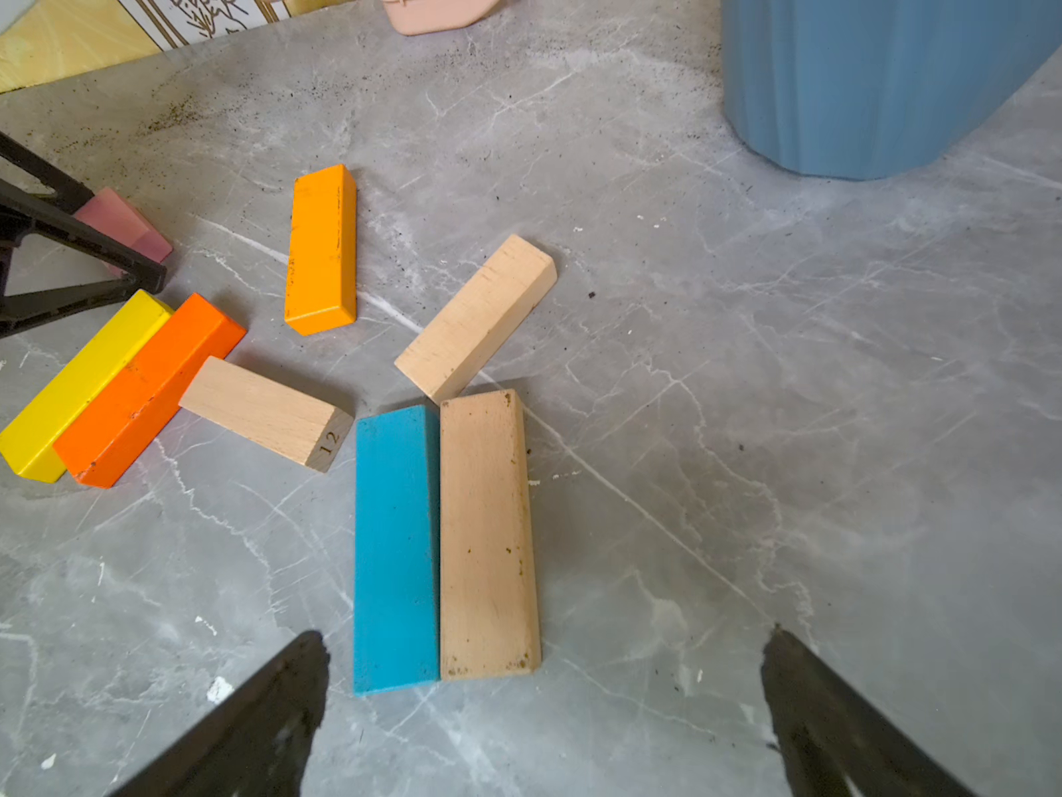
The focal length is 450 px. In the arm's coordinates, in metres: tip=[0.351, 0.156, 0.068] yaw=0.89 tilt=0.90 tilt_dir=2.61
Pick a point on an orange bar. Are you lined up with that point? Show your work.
Orange bar: at (133, 408)
Where the gripper would land, going straight down: (571, 643)
Error right in the picture: about -0.196 m
Error up in the picture: about 0.087 m
Picture right, in the arm's axes = (cos(yaw), sin(yaw)) = (cos(0.89), sin(0.89)) = (0.629, 0.777)
Picture up, in the arm's axes = (-sin(yaw), cos(yaw)) = (-0.777, 0.629)
Move = error right * picture right + error up * picture up = -0.196 * (0.629, 0.777) + 0.087 * (-0.777, 0.629) = (-0.191, -0.098) m
New position = tip + move = (0.351, 0.156) + (-0.191, -0.098) = (0.160, 0.058) m
Length of the move = sqrt((-0.191)^2 + (-0.098)^2) = 0.215 m
Lined up (within 0.02 m)? 0.215 >= 0.02, so no
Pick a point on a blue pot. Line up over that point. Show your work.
Blue pot: at (859, 84)
Where the gripper would land, going straight down: (571, 643)
Error right in the picture: about 0.108 m
Error up in the picture: about 0.161 m
Picture right, in the arm's axes = (cos(yaw), sin(yaw)) = (cos(0.89), sin(0.89)) = (0.629, 0.777)
Picture up, in the arm's axes = (-sin(yaw), cos(yaw)) = (-0.777, 0.629)
Move = error right * picture right + error up * picture up = 0.108 * (0.629, 0.777) + 0.161 * (-0.777, 0.629) = (-0.057, 0.185) m
New position = tip + move = (0.351, 0.156) + (-0.057, 0.185) = (0.294, 0.341) m
Length of the move = sqrt((-0.057)^2 + 0.185^2) = 0.194 m
Lined up to begin with (within 0.02 m)? 0.194 >= 0.02, so no
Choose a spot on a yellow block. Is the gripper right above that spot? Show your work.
Yellow block: at (76, 386)
Where the gripper would land, going straight down: (571, 643)
Error right in the picture: about -0.231 m
Error up in the picture: about 0.100 m
Picture right, in the arm's axes = (cos(yaw), sin(yaw)) = (cos(0.89), sin(0.89)) = (0.629, 0.777)
Picture up, in the arm's axes = (-sin(yaw), cos(yaw)) = (-0.777, 0.629)
Move = error right * picture right + error up * picture up = -0.231 * (0.629, 0.777) + 0.100 * (-0.777, 0.629) = (-0.223, -0.117) m
New position = tip + move = (0.351, 0.156) + (-0.223, -0.117) = (0.128, 0.039) m
Length of the move = sqrt((-0.223)^2 + (-0.117)^2) = 0.252 m
Lined up (within 0.02 m)? 0.252 >= 0.02, so no
